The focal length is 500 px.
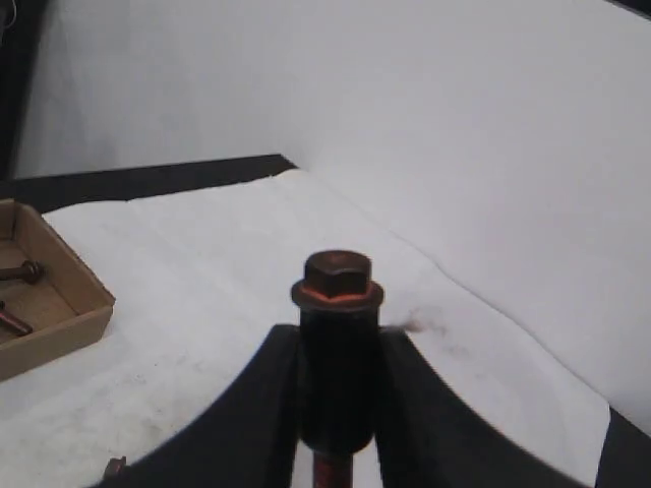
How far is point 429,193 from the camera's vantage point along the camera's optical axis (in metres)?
0.755

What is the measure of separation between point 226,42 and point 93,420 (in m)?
0.695

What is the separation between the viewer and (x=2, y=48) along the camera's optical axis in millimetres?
1209

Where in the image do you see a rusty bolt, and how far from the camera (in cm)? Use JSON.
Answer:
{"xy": [336, 282], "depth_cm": 10.7}

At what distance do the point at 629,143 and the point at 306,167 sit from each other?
1.570ft

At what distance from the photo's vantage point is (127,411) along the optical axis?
1.276 ft

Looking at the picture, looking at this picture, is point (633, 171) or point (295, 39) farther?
point (295, 39)

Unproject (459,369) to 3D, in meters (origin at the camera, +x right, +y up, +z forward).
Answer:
(0.163, -0.181, 0.619)

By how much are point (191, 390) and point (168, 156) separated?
0.739m

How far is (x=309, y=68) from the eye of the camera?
0.808 metres

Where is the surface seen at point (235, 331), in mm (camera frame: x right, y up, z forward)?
(-92, -111, 511)

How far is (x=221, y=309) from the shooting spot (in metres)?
0.530

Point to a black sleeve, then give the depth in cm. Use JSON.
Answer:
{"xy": [338, 379], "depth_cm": 10.5}

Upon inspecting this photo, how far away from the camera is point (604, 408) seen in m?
0.691

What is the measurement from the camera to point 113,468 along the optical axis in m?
0.337

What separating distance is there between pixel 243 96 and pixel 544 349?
2.105ft

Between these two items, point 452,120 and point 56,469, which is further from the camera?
point 452,120

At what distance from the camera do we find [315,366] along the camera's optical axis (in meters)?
0.106

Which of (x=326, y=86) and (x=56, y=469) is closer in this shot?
(x=56, y=469)
